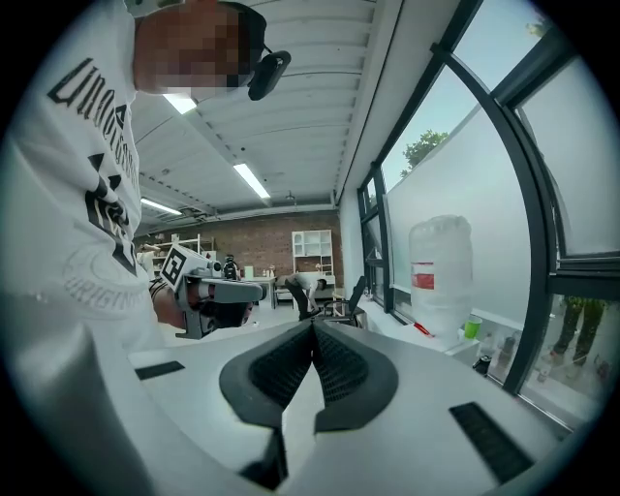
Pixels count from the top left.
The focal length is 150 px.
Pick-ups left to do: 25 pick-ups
(1) Which has more distance from the camera: the spot at (345, 146) or the red label at (424, 280)?
Solution: spot at (345, 146)
(2) Could you estimate how far the spot at (186, 303) is from the camera (feet)? Number only.
Solution: 0.6
(3) Is the spot at (279, 195) or the spot at (397, 291) the nearer one?
Solution: spot at (397, 291)
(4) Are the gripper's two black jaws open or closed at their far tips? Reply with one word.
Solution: Closed
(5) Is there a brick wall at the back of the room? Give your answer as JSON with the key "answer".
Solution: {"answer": "yes"}
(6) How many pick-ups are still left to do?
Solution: There are 25 pick-ups left to do.
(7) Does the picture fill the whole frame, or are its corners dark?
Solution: The corners are black, leaving a rounded fisheye-style view.
